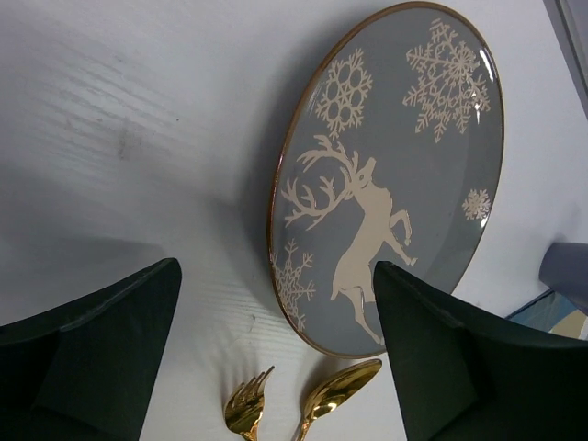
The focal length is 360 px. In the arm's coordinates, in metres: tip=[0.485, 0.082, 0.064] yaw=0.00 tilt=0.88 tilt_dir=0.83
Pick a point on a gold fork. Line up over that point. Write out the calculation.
Gold fork: pixel (243, 408)
Going straight down, the gripper lands at: (233, 245)
Offset right in the picture ≈ 0.004 m
Offset up in the picture ≈ -0.102 m
Picture right, in the arm's axes = (cos(yaw), sin(yaw)) = (cos(0.00), sin(0.00)) = (1.000, 0.000)
Picture up, in the arm's axes = (-sin(yaw), cos(yaw)) = (0.000, 1.000)
Move = offset right * picture right + offset up * picture up = 0.004 * (1.000, 0.000) + (-0.102) * (0.000, 1.000) = (0.004, -0.102) m
Target = tip + move = (0.485, 0.082) + (0.004, -0.102) = (0.489, -0.020) m
Distance to move = sqrt(0.004^2 + (-0.102)^2) = 0.102 m
Lined up to begin with (within 0.02 m)? 0.102 >= 0.02, so no
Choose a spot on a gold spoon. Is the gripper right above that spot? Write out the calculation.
Gold spoon: pixel (337, 388)
Going straight down, the gripper lands at: (233, 245)
Offset right in the picture ≈ 0.066 m
Offset up in the picture ≈ -0.111 m
Picture right, in the arm's axes = (cos(yaw), sin(yaw)) = (cos(0.00), sin(0.00)) = (1.000, 0.000)
Picture up, in the arm's axes = (-sin(yaw), cos(yaw)) = (0.000, 1.000)
Move = offset right * picture right + offset up * picture up = 0.066 * (1.000, 0.000) + (-0.111) * (0.000, 1.000) = (0.066, -0.111) m
Target = tip + move = (0.485, 0.082) + (0.066, -0.111) = (0.551, -0.029) m
Distance to move = sqrt(0.066^2 + (-0.111)^2) = 0.129 m
Lined up (within 0.02 m)? 0.129 >= 0.02, so no
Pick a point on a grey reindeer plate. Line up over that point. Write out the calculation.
Grey reindeer plate: pixel (389, 172)
Going straight down, the gripper lands at: (233, 245)
Offset right in the picture ≈ 0.112 m
Offset up in the picture ≈ 0.028 m
Picture right, in the arm's axes = (cos(yaw), sin(yaw)) = (cos(0.00), sin(0.00)) = (1.000, 0.000)
Picture up, in the arm's axes = (-sin(yaw), cos(yaw)) = (0.000, 1.000)
Move = offset right * picture right + offset up * picture up = 0.112 * (1.000, 0.000) + 0.028 * (0.000, 1.000) = (0.112, 0.028) m
Target = tip + move = (0.485, 0.082) + (0.112, 0.028) = (0.597, 0.110) m
Distance to move = sqrt(0.112^2 + 0.028^2) = 0.115 m
Lined up to begin with (within 0.02 m)? 0.115 >= 0.02, so no
